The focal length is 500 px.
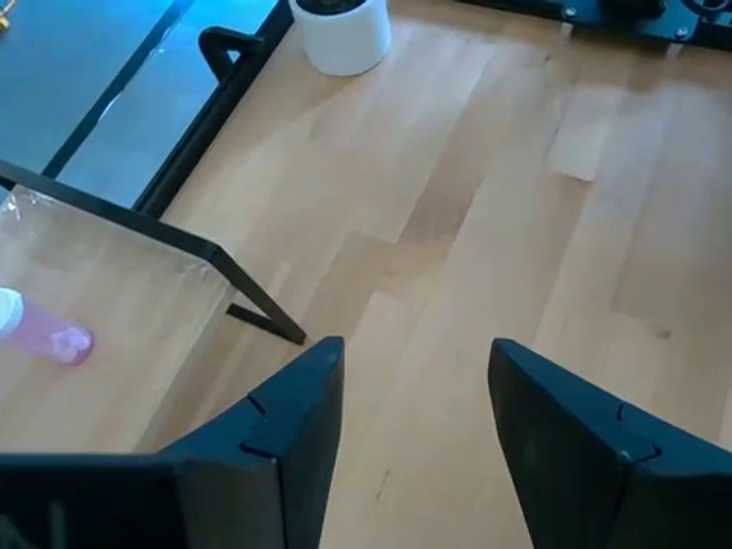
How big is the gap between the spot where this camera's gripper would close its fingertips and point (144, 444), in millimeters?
221

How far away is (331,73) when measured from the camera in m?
0.552

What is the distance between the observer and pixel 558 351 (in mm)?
391

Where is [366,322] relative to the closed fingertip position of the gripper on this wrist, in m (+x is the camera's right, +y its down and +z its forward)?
(-0.011, 0.021, 0.319)

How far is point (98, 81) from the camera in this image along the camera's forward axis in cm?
202.4

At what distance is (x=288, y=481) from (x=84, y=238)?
1.052 ft

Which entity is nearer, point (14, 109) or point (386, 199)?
point (386, 199)

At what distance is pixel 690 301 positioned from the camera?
0.389 metres

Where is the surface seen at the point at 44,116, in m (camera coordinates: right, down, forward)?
(-1.285, -0.632, 1.982)

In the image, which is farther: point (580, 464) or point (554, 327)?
point (554, 327)

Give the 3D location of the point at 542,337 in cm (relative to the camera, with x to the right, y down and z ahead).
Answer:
(14.3, 5.1, 39.7)

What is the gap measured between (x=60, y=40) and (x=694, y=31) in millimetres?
2532

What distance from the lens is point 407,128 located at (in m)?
0.507

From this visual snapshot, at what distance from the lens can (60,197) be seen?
305 millimetres

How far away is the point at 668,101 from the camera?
1.539 feet

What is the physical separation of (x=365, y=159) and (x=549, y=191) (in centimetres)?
18.1

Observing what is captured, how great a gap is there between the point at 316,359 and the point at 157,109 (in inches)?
81.01

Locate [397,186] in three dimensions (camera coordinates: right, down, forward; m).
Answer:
(0.031, -0.085, 0.481)

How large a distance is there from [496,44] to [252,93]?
276 millimetres

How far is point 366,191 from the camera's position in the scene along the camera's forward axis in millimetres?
484

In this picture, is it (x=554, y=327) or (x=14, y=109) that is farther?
(x=14, y=109)

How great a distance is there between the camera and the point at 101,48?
2.122 meters

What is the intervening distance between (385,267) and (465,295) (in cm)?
7.6

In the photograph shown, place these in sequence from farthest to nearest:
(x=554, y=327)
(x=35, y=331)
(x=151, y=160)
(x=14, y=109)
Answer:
(x=14, y=109) → (x=151, y=160) → (x=554, y=327) → (x=35, y=331)

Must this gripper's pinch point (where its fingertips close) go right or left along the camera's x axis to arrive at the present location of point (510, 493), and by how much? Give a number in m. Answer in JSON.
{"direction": "right", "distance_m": 0.093}

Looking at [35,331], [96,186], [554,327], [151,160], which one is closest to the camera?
[35,331]

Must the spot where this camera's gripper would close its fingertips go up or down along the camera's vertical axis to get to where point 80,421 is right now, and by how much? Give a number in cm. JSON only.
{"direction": "down", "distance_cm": 6.2}
